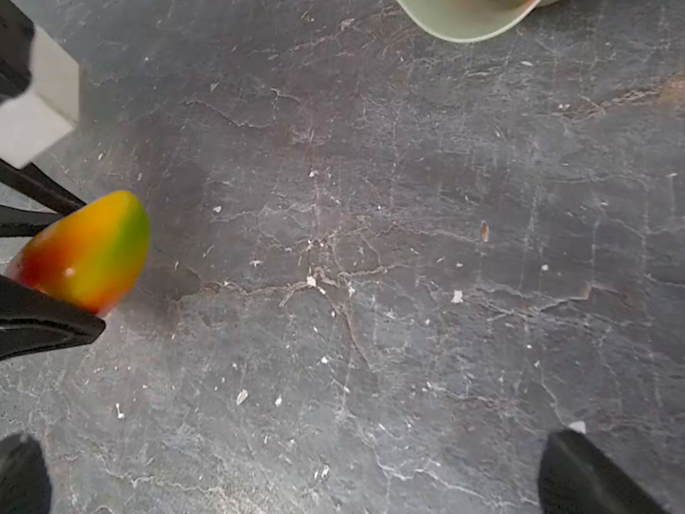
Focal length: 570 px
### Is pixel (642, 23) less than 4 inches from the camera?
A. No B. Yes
A

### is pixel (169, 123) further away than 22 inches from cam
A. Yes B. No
B

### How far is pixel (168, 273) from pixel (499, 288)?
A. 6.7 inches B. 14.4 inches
A

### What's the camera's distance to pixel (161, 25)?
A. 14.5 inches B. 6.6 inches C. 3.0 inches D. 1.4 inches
A

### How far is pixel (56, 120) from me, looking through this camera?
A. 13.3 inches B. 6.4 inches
B

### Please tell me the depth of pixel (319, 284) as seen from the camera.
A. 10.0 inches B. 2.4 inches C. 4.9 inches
A

